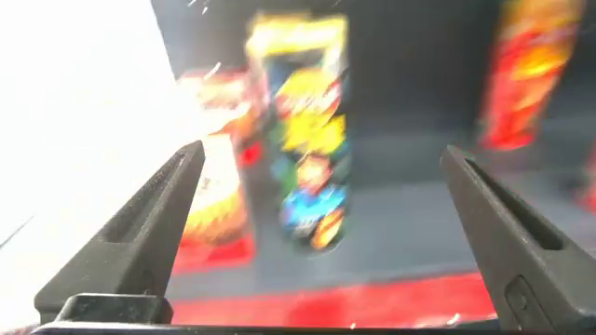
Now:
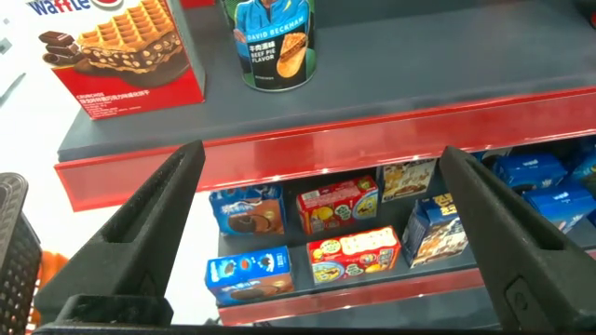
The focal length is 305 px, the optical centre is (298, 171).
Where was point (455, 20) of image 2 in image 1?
hidden
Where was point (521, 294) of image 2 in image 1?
on the gripper
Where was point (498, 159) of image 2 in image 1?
hidden
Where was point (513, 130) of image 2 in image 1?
hidden
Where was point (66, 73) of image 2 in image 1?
hidden
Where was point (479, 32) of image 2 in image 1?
hidden
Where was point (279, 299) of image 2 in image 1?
out of view
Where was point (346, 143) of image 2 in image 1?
[374, 305]
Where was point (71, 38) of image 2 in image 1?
hidden
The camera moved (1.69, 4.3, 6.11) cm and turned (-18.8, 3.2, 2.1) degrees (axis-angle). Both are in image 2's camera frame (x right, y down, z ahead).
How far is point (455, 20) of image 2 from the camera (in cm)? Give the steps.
Match in image 1: hidden, so can't triangulate
Depth by eye: about 30.0 cm
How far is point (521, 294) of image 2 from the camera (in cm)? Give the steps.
Match in image 1: it moves with the camera, so can't triangulate
Depth by eye: about 7.8 cm
